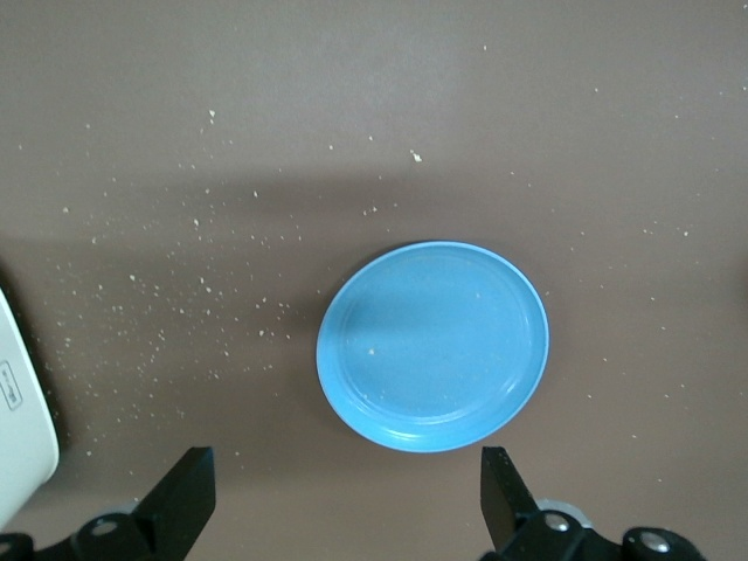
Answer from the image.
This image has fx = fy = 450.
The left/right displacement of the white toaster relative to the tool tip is 26 cm left.
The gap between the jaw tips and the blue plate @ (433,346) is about 24 cm.
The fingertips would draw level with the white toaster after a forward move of 17 cm.
